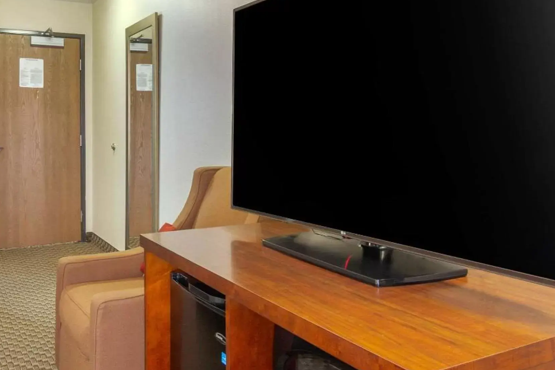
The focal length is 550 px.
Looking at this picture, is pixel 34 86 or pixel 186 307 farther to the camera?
pixel 34 86

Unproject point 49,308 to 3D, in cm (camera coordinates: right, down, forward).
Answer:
(-148, 80, 354)

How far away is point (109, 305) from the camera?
1.88 metres

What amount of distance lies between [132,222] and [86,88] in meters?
1.84

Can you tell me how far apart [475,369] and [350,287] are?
399 millimetres

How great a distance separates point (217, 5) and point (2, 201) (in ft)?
11.2

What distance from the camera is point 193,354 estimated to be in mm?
1571

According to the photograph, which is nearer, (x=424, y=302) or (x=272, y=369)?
(x=424, y=302)

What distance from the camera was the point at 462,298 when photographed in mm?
1109

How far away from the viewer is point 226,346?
1.32 metres

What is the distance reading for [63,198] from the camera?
540 cm

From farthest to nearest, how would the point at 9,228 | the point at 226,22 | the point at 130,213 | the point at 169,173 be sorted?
the point at 9,228 → the point at 130,213 → the point at 169,173 → the point at 226,22

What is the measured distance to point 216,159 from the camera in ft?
9.45

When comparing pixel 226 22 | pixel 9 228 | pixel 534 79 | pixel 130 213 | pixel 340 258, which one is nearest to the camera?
pixel 534 79

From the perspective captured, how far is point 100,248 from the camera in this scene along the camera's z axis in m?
5.21

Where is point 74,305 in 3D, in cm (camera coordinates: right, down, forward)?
(-82, 48, 219)

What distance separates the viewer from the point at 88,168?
18.1 feet

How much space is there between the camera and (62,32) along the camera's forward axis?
209 inches

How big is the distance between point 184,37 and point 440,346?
277cm

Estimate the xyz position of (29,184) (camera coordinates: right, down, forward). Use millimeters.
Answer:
(-2412, -5, 5229)

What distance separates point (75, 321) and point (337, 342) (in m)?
1.50

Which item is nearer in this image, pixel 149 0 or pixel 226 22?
pixel 226 22

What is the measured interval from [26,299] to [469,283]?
10.9 ft
